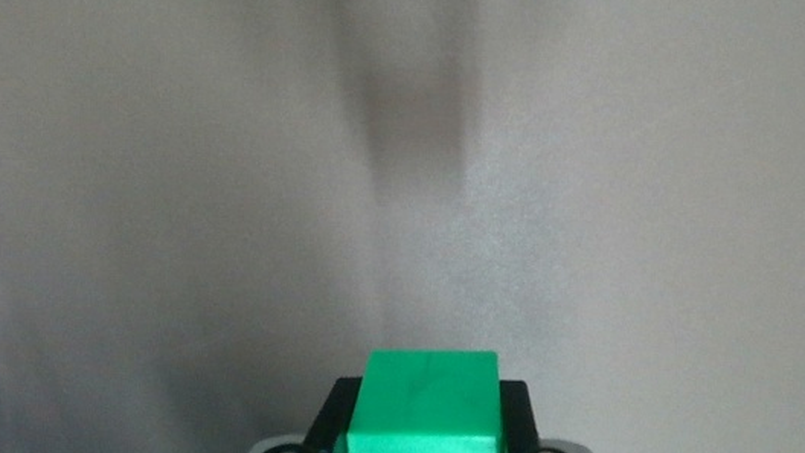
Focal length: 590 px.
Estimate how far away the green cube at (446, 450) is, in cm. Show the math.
Real size ≈ 3.3 cm
Endpoints: (349, 450), (503, 450)
Size in pixels = 503 - 349 = 154 px
Depth = focal length × real size / size in pixels = 590 × 3.3 / 154 = 12.6 cm
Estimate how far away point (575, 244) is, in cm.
25.7
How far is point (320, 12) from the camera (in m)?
0.217
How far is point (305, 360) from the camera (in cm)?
28.3
